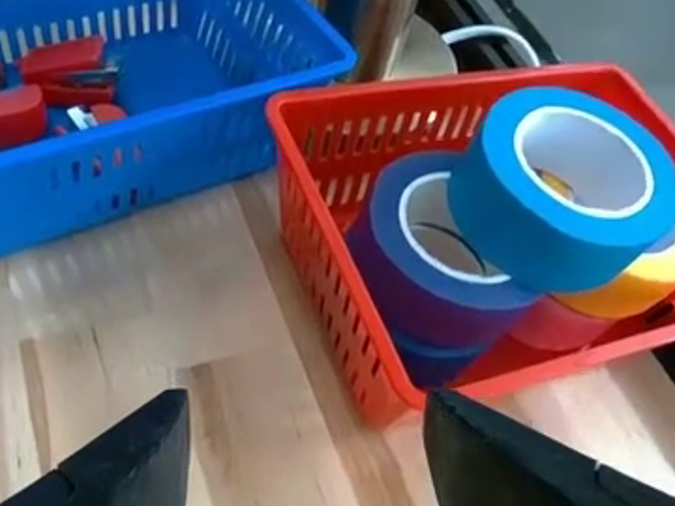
Looking at the picture, what's the actual width of the blue tape roll at [557, 137]? Report lengths in mm.
=> 55 mm
The yellow roll at [670, 267] — depth? Report lengths in mm.
=> 192 mm
The blue tape roll at [557, 137] to the blue basket at [220, 38], how far? Report lengths in mm.
=> 155 mm
In terms of distance to the camera, which is greater: the red basket at [349, 128] or the blue basket at [220, 38]?
=> the blue basket
